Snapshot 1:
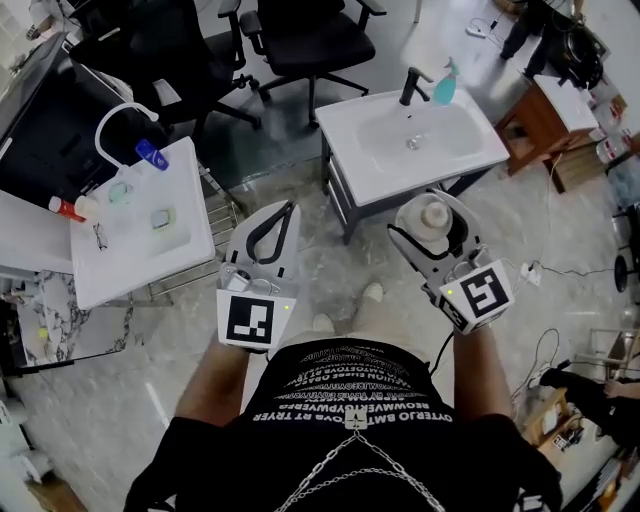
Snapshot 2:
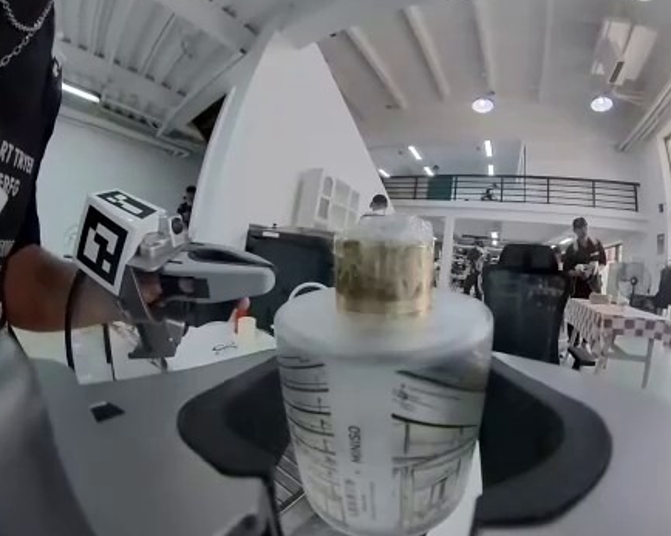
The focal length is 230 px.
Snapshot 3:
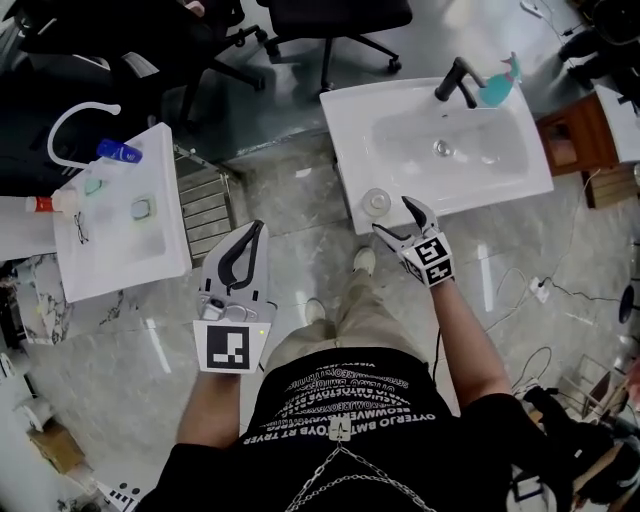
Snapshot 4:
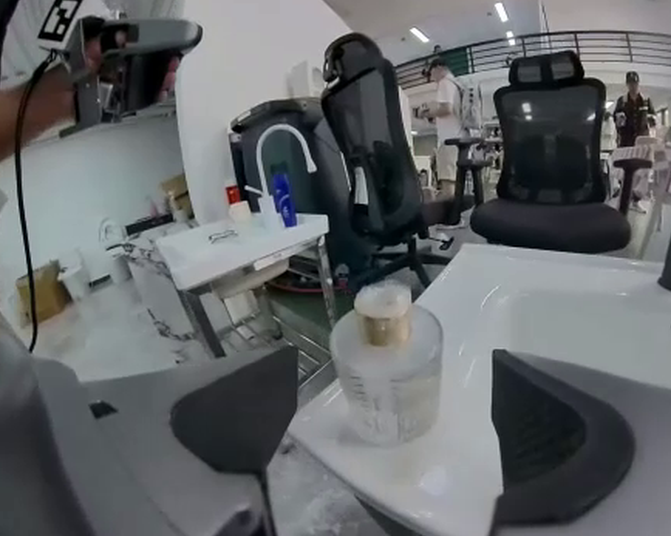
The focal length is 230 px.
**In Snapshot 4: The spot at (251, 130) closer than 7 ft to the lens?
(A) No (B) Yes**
(B) Yes

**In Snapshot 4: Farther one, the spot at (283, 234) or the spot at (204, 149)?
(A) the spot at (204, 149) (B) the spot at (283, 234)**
(A) the spot at (204, 149)

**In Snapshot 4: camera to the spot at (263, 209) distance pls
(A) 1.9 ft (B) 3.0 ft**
(B) 3.0 ft

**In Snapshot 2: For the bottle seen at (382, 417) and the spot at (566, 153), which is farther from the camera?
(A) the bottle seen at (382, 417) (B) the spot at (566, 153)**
(B) the spot at (566, 153)

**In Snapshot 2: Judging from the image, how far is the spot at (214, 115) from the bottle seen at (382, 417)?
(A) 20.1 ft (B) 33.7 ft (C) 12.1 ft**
(C) 12.1 ft

